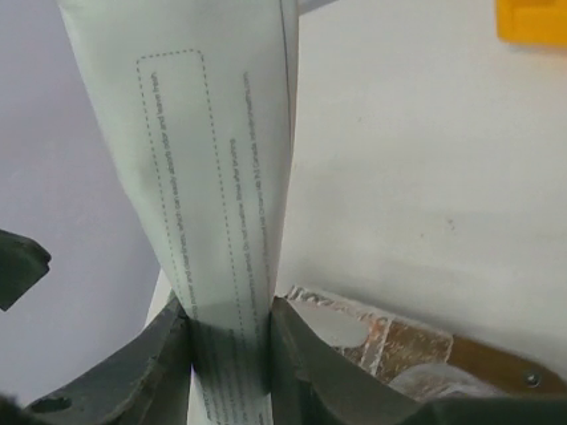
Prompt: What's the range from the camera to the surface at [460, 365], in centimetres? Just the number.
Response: 38

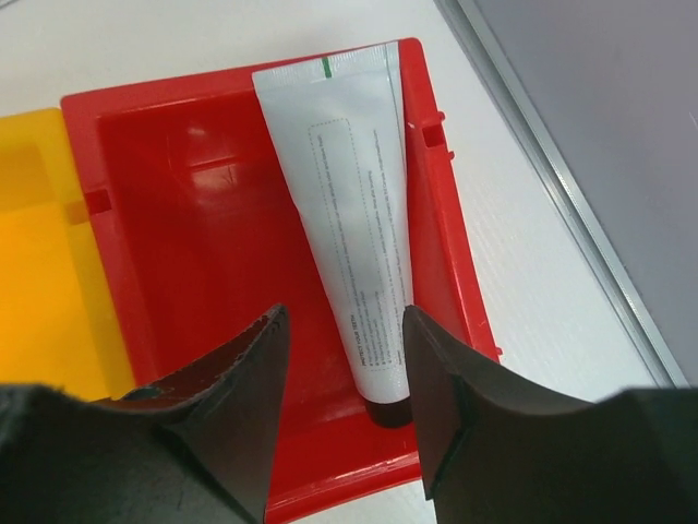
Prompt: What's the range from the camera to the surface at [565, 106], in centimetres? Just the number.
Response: 25

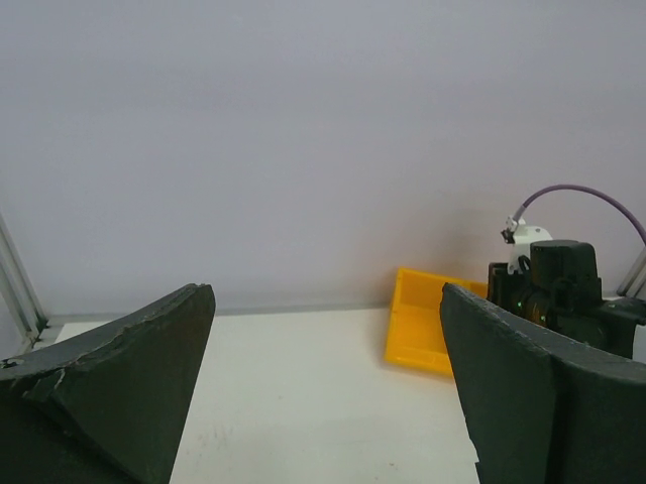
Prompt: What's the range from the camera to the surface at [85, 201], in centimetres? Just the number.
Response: 58

